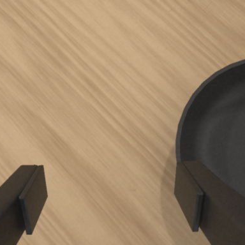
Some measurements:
* **the bowl seen at (230, 128) left-right offset from the fingertips:** 0.109 m right
* **the bowl seen at (230, 128) along-axis offset from the jaw tips:** 0.088 m
